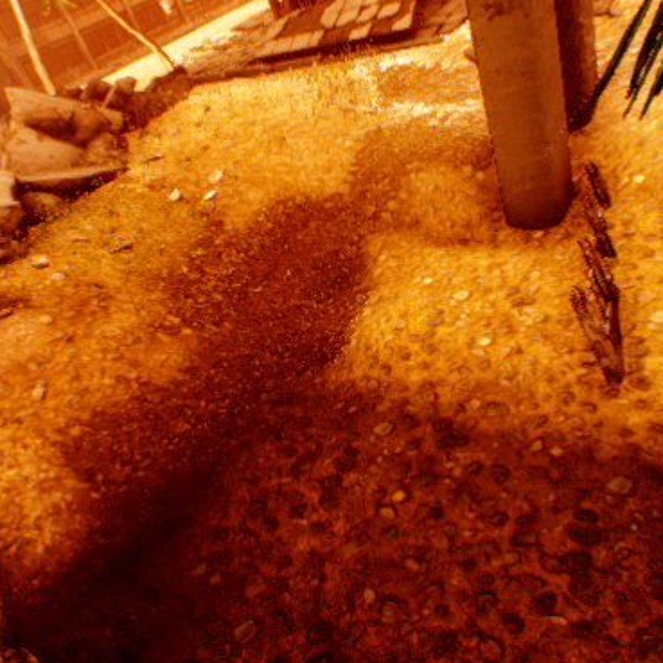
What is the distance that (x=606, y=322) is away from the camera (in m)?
8.92

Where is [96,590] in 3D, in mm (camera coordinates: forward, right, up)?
(7527, -2929, -3180)

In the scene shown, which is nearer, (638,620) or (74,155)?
(638,620)

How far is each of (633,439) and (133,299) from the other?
28.8 feet

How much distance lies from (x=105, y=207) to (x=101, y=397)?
513 centimetres

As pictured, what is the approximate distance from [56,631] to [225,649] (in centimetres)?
197

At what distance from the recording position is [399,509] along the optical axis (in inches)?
305

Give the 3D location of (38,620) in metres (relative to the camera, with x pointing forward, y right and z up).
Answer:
(7.01, -3.38, -3.30)

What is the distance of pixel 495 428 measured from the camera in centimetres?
844

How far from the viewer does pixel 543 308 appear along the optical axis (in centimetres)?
1012

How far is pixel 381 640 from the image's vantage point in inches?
252

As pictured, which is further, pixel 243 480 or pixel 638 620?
pixel 243 480

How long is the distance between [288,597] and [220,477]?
229cm

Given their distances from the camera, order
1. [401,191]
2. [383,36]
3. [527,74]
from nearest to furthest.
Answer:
1. [527,74]
2. [401,191]
3. [383,36]

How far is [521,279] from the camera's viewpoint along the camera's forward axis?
10.8 metres

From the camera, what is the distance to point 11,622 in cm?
693

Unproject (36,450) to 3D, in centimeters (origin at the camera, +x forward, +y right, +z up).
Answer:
(867, -431, -169)

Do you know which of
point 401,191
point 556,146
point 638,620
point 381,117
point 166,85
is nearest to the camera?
point 638,620

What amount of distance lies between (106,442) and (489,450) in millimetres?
5718

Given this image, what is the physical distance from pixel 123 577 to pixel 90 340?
169 inches

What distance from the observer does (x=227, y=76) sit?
23914 mm

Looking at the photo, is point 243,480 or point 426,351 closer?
point 243,480

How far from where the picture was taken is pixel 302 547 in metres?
7.68
